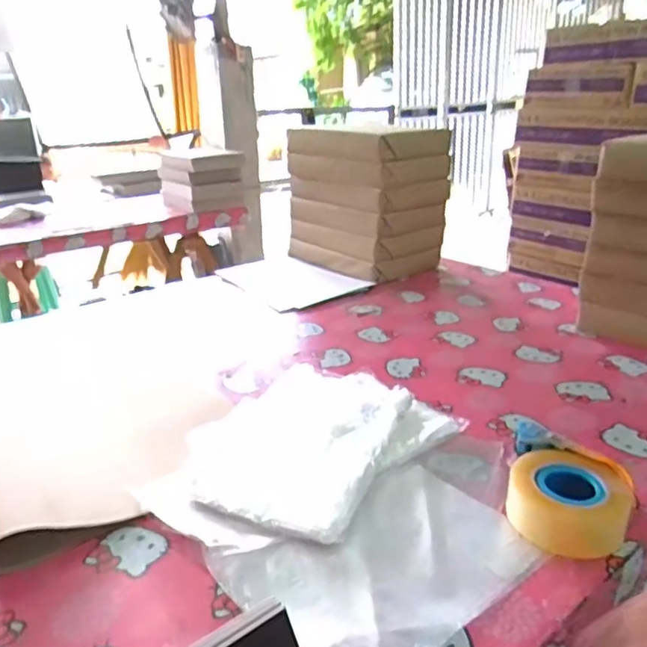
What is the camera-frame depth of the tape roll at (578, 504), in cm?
66.4
